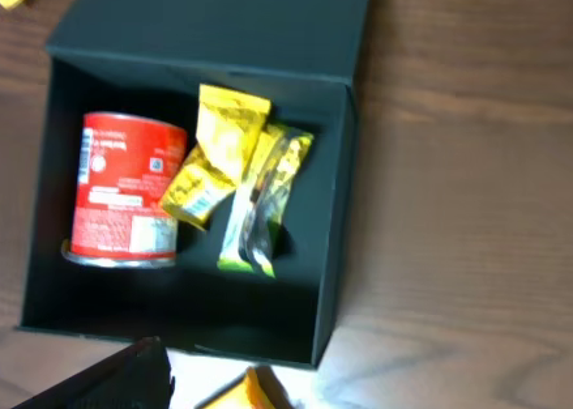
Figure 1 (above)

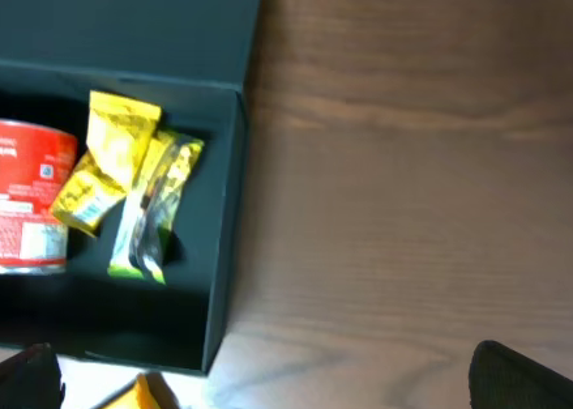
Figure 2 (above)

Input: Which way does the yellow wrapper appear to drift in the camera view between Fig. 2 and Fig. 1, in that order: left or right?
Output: right
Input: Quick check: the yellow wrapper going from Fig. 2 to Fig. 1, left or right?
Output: right
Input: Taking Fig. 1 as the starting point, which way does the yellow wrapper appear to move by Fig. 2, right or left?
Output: left
